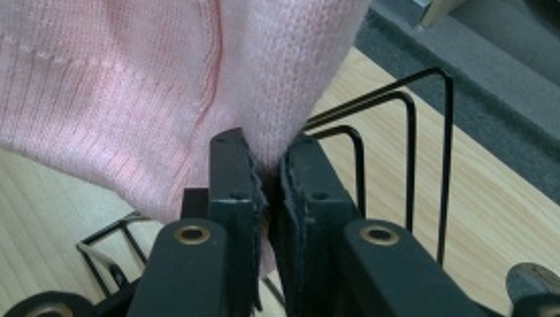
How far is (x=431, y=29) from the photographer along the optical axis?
1.463 metres

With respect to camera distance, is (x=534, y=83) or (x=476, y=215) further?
(x=534, y=83)

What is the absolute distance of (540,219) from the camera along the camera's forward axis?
0.386 metres

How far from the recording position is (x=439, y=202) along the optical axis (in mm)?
374

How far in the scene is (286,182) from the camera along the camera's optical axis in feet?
0.301

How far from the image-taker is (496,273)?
1.148ft

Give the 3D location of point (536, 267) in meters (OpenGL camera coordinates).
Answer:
(0.191, -0.082, -0.361)

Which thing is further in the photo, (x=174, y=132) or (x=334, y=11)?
(x=174, y=132)

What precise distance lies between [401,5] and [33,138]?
147.2 cm

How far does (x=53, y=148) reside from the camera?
0.520 feet

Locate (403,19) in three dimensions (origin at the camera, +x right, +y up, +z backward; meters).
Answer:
(0.394, 0.455, -1.466)

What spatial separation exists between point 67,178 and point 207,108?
0.231 m

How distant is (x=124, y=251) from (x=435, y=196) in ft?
0.815

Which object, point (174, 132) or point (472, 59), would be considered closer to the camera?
point (174, 132)

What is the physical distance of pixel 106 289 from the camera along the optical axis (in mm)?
282

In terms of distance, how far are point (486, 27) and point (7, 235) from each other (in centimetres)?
157.2

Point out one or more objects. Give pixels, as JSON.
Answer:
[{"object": "wire rack", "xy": [411, 150]}]

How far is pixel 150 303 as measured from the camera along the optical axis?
0.055m
